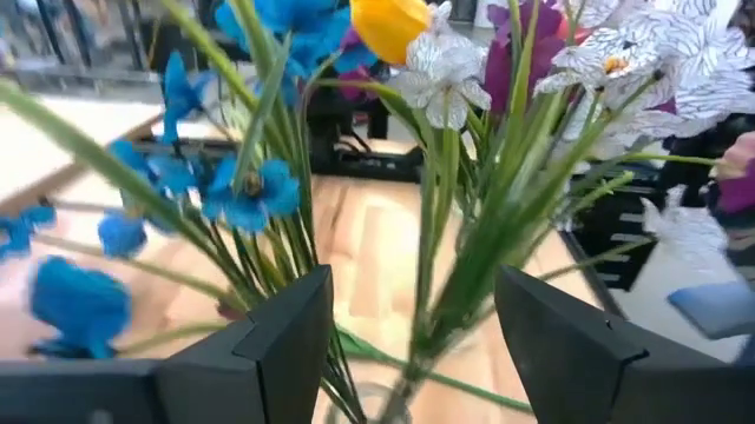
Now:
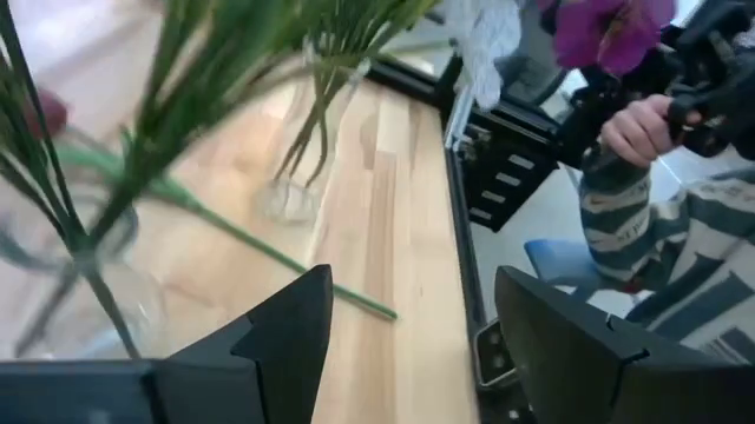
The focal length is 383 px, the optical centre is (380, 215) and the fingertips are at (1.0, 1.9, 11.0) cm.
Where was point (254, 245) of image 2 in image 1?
[442, 382]
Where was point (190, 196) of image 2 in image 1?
[374, 348]
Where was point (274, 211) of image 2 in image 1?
[450, 350]
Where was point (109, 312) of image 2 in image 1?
out of view
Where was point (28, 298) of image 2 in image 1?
out of view
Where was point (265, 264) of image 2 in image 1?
[459, 399]
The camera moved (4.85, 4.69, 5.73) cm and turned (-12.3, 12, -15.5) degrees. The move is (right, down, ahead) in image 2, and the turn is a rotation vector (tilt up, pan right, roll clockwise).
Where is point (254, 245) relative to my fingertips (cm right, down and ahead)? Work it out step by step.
Match in image 1: (442, 382)
Lens distortion: small
Corrected for the turn = (442, 382) rotated by (12.3, -12, 15.5) degrees = (327, 291)
Disparity in x = 327 - 254 = 73 px
Pixels from centre = 327 - 380 = -53 px
Depth = (focal length * move right - pixels from centre * move ahead) / disparity = (383 * 4.85 - (-53) * 5.73) / 73 = (1857.55 - (-303.69)) / 73 = 2161.24 / 73 = 29.6 cm
Right of the camera = (x - centre x) * depth / focal length = (254 - 380) * 29.6 / 383 = -9.7 cm
Down from the camera = (y - centre y) * depth / focal length = (245 - 215) * 29.6 / 383 = 2.3 cm
From the fingertips = (right, down, depth) - fingertips = (-9.7, 2.3, 29.6) - (1.0, 1.9, 11.0) = (-10.7, 0.4, 18.6) cm
Would the fingertips close on that exact spot? no
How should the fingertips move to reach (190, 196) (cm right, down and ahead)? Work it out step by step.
Match in image 1: (374, 348)
Lens distortion: small
Corrected for the turn = (374, 348) rotated by (12.3, -12, 15.5) degrees = (271, 248)
Disparity in x = 271 - 190 = 81 px
Pixels from centre = 271 - 380 = -109 px
Depth = (focal length * move right - pixels from centre * move ahead) / disparity = (383 * 4.85 - (-109) * 5.73) / 81 = (1857.55 - (-624.57)) / 81 = 2482.12 / 81 = 30.6 cm
Right of the camera = (x - centre x) * depth / focal length = (190 - 380) * 30.6 / 383 = -15.2 cm
Down from the camera = (y - centre y) * depth / focal length = (196 - 215) * 30.6 / 383 = -1.5 cm
From the fingertips = (right, down, depth) - fingertips = (-15.2, -1.5, 30.6) - (1.0, 1.9, 11.0) = (-16.2, -3.4, 19.6) cm
Would the fingertips close on that exact spot? no
